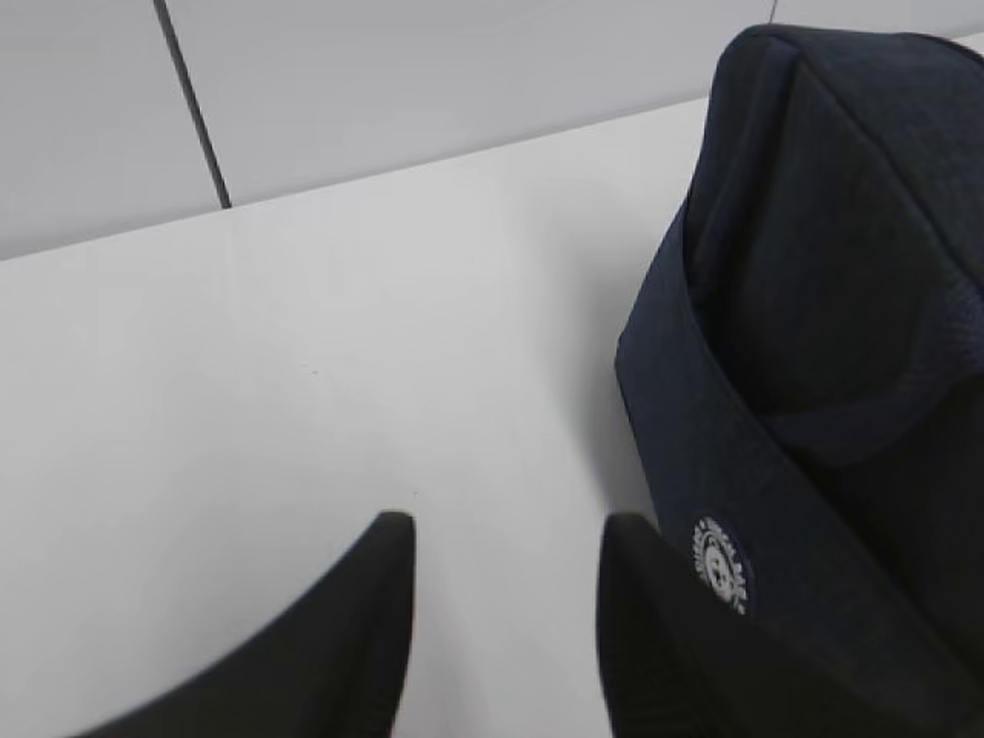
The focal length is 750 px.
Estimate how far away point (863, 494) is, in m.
0.195
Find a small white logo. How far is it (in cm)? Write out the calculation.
Location: (718, 565)
Endpoints: (695, 525), (746, 607)
Size in pixels = √((746 - 695)² + (607 - 525)²) = 97 px
Real size ≈ 3.3 cm
Distance from the camera = focal length · real size / size in pixels = 750 · 3.3 / 97 = 25.5 cm
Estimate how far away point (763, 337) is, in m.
0.241
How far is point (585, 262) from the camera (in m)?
0.467
